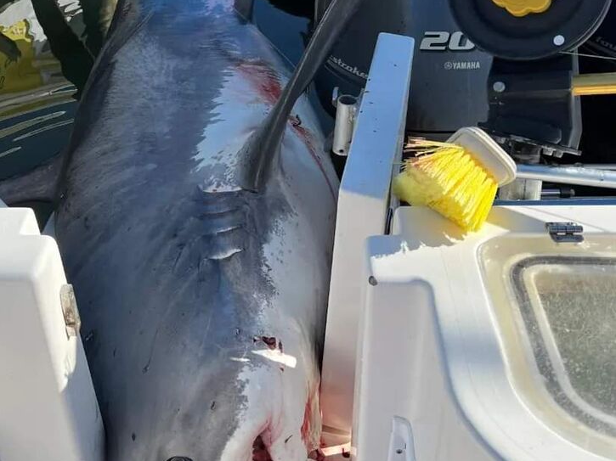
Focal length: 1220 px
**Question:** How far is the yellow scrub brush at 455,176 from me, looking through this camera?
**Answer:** Roughly 1.99 m.

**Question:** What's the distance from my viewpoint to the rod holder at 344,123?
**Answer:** Roughly 2.45 m.

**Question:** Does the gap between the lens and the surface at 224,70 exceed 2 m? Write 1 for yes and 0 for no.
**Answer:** 1

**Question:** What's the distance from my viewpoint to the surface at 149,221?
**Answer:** Roughly 2.78 m.

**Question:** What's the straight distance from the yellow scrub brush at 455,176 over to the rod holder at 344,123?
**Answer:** Roughly 0.49 m.

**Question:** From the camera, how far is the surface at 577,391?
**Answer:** Roughly 1.70 m.

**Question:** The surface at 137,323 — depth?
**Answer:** Roughly 2.51 m.

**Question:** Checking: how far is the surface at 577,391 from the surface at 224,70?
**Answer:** Roughly 1.99 m.

